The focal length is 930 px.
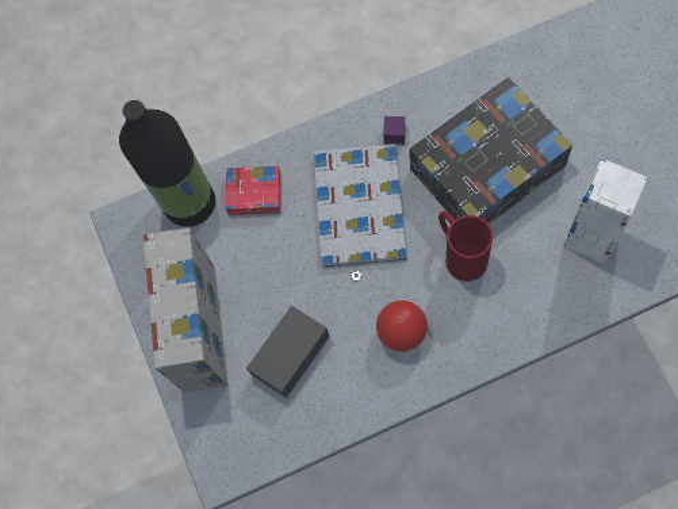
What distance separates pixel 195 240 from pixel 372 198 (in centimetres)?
30.4

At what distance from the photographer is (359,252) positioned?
1494mm

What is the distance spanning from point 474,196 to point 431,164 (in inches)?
3.43

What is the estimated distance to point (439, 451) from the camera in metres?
2.079

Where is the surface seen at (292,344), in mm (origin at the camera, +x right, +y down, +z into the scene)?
(-70, 136, 1416)

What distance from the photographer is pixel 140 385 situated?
2193 mm

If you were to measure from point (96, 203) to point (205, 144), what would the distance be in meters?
0.304

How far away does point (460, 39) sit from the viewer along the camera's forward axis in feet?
7.993

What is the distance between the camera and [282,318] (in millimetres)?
1432

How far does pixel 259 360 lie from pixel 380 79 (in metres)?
1.197

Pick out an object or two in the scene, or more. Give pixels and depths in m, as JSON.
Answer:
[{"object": "book", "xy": [359, 206], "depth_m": 1.521}, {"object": "mug", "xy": [468, 242], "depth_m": 1.496}, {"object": "box", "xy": [184, 310], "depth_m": 1.321}, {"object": "bottle", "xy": [165, 164], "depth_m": 1.344}]

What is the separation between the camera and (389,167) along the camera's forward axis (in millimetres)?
1540

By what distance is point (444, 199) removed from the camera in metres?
1.490

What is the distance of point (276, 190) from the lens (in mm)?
1530

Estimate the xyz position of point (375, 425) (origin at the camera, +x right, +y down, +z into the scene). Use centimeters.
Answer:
(5.5, 26.1, 141.2)
